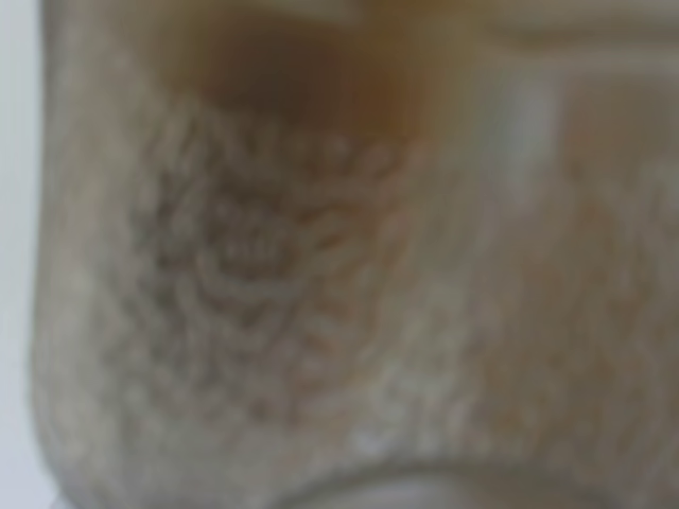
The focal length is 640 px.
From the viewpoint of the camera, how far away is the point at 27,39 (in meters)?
0.163

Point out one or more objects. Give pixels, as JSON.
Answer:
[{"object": "bottle", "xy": [318, 275]}]
